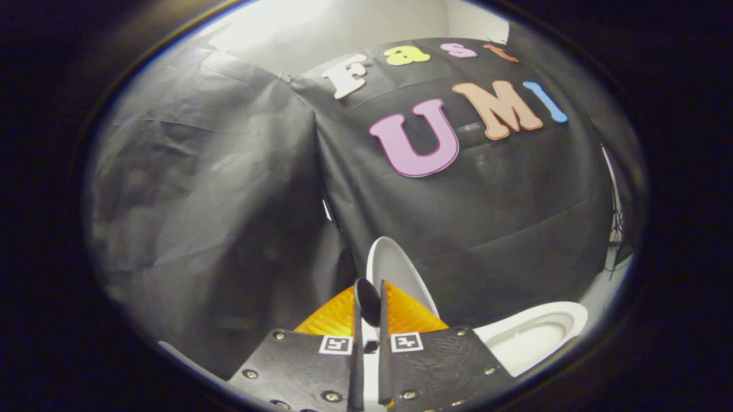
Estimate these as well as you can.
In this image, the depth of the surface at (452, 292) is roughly 621 mm.
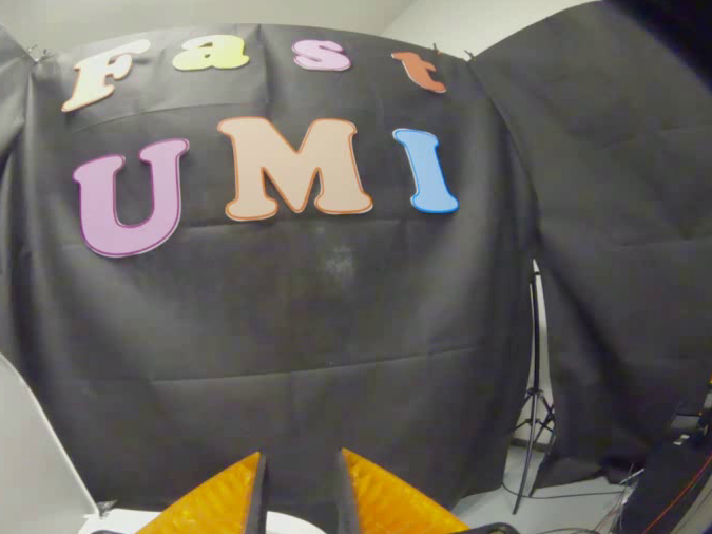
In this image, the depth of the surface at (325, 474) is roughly 685 mm.
